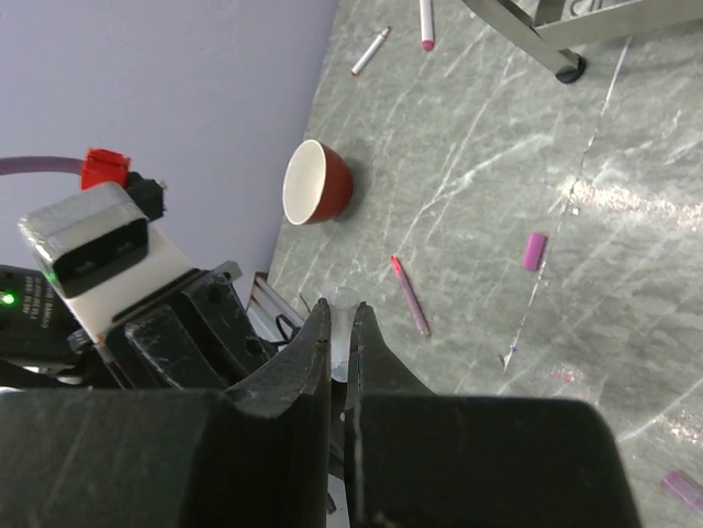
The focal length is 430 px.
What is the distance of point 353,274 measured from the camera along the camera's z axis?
577 mm

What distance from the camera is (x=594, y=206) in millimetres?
329

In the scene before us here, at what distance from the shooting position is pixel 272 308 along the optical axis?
2.456ft

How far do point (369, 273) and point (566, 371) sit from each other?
0.270 m

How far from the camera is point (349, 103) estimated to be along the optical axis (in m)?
0.635

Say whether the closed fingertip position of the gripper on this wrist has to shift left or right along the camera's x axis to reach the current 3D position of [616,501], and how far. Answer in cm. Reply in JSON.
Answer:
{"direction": "right", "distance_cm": 2.3}

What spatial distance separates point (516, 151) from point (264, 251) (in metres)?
0.525

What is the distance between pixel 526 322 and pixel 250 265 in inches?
21.75

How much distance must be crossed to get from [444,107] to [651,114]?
21.6 cm

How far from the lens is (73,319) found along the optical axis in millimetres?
245

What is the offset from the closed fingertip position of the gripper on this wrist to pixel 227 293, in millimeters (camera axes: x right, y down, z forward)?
(-62, -2, 72)

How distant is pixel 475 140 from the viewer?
435 millimetres

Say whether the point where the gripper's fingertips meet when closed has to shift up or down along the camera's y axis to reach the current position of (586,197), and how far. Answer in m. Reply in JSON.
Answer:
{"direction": "up", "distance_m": 0.069}

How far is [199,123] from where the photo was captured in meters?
0.681

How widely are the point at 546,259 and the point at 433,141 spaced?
0.647ft

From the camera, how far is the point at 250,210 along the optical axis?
0.765 metres

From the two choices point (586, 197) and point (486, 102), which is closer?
point (586, 197)

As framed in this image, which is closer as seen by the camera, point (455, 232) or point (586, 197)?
point (586, 197)

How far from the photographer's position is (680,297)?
278mm

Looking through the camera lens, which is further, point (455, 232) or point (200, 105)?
point (200, 105)

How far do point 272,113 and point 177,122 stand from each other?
6.13 inches

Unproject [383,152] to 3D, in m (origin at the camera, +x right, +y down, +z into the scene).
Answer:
(0.031, -0.140, 0.554)

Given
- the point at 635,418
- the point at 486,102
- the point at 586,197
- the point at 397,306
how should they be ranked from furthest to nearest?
the point at 397,306 → the point at 486,102 → the point at 586,197 → the point at 635,418

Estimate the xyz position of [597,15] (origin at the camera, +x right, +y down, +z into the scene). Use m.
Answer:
(0.152, -0.157, 0.273)

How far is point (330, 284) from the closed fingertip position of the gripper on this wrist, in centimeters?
47.1

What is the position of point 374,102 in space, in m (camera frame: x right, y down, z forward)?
(0.019, -0.215, 0.584)

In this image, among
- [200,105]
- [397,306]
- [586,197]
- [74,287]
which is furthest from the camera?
[200,105]
